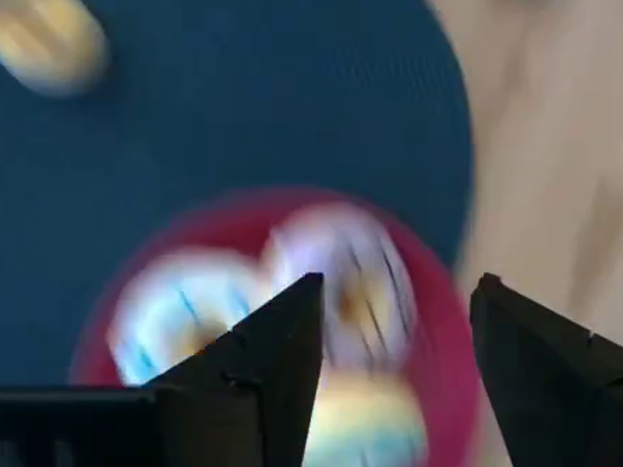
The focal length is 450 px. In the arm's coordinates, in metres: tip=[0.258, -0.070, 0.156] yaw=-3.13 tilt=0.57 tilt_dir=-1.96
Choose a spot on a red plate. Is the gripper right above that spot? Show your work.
Red plate: pixel (232, 225)
Where the gripper would land: (317, 298)
Gap right in the image ≈ -0.050 m
Gap up in the image ≈ 0.042 m
Image right, in the arm's axes = (cos(yaw), sin(yaw)) = (cos(-3.13), sin(-3.13)) = (-1.000, -0.012)
Image up, in the arm's axes = (-sin(yaw), cos(yaw)) = (0.012, -1.000)
Move = gap right × image right + gap up × image up = -0.050 × (-1.000, -0.012) + 0.042 × (0.012, -1.000) = (0.051, -0.041) m
New position = tip + move = (0.258, -0.070) + (0.051, -0.041) = (0.309, -0.111) m
Length of the move = √(0.051² + (-0.041)²) = 0.065 m
Lined up (within 0.02 m)? 0.065 ≥ 0.02, so no
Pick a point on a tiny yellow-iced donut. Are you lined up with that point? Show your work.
Tiny yellow-iced donut: pixel (31, 23)
Where the gripper would land: (317, 298)
Gap right in the image ≈ -0.151 m
Gap up in the image ≈ 0.139 m
Image right, in the arm's axes = (cos(yaw), sin(yaw)) = (cos(-3.13), sin(-3.13)) = (-1.000, -0.012)
Image up, in the arm's axes = (-sin(yaw), cos(yaw)) = (0.012, -1.000)
Move = gap right × image right + gap up × image up = -0.151 × (-1.000, -0.012) + 0.139 × (0.012, -1.000) = (0.153, -0.137) m
New position = tip + move = (0.258, -0.070) + (0.153, -0.137) = (0.411, -0.207) m
Length of the move = √(0.153² + (-0.137)²) = 0.205 m
Lined up (within 0.02 m)? 0.205 ≥ 0.02, so no
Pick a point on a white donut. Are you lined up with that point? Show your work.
White donut: pixel (195, 292)
Where the gripper would land: (317, 298)
Gap right in the image ≈ -0.066 m
Gap up in the image ≈ 0.004 m
Image right, in the arm's axes = (cos(yaw), sin(yaw)) = (cos(-3.13), sin(-3.13)) = (-1.000, -0.012)
Image up, in the arm's axes = (-sin(yaw), cos(yaw)) = (0.012, -1.000)
Move = gap right × image right + gap up × image up = -0.066 × (-1.000, -0.012) + 0.004 × (0.012, -1.000) = (0.066, -0.003) m
New position = tip + move = (0.258, -0.070) + (0.066, -0.003) = (0.324, -0.073) m
Length of the move = √(0.066² + (-0.003)²) = 0.066 m
Lined up (within 0.02 m)? 0.066 ≥ 0.02, so no
